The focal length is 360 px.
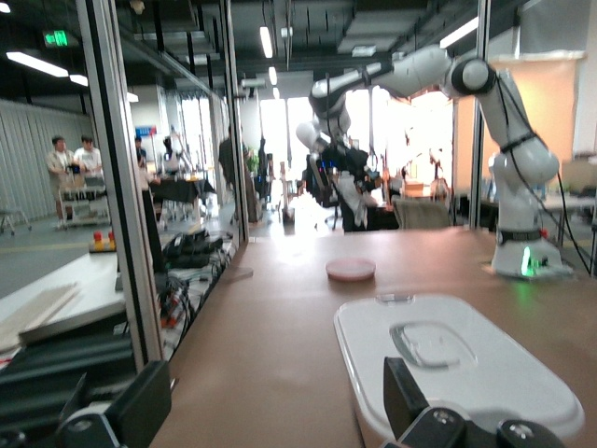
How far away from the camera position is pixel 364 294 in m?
1.100

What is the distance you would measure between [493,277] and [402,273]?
11.40 inches

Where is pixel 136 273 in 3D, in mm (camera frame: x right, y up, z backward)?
(-281, -78, -613)

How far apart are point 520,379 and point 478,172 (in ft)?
5.320

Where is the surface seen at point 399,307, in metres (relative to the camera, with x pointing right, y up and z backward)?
(0.170, -0.137, -0.624)

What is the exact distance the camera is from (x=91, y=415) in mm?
108

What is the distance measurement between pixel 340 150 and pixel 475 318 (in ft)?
2.503

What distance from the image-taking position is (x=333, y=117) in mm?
1090

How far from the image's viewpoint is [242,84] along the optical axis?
5.297 feet

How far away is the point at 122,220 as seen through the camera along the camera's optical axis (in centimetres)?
58.9

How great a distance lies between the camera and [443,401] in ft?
1.276

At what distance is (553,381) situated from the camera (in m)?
0.412

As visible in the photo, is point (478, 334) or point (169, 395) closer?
point (169, 395)

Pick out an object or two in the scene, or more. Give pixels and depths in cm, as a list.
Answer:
- pink dish (351, 269): 130.2 cm
- box (457, 364): 45.4 cm

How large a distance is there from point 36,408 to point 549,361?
988 millimetres

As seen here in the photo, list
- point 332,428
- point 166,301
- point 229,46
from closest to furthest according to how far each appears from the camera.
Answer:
1. point 332,428
2. point 166,301
3. point 229,46

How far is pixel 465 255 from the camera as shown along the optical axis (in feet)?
4.708

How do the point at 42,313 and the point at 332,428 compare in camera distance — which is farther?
the point at 42,313
